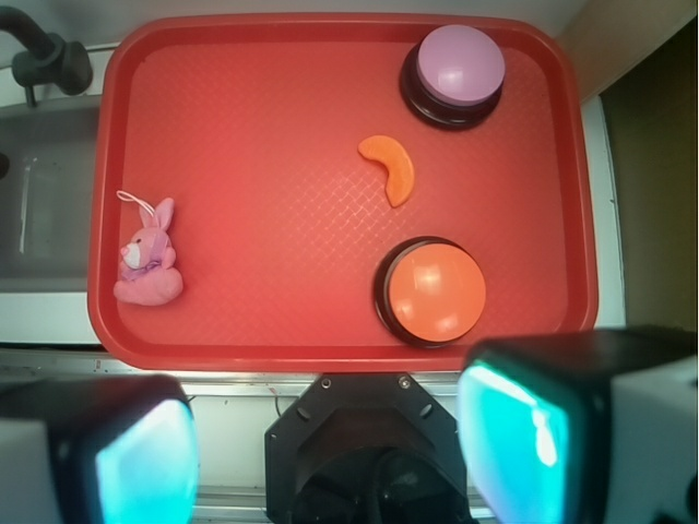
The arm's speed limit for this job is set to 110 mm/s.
Prompt: Report the depth value at the orange button located at (436, 289).
Response: Roughly 25.5 cm from the viewpoint.

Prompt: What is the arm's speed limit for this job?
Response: 110 mm/s

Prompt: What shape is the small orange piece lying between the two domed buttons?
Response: curved crescent

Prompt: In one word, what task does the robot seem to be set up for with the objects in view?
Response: manipulation

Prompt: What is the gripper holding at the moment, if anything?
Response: nothing

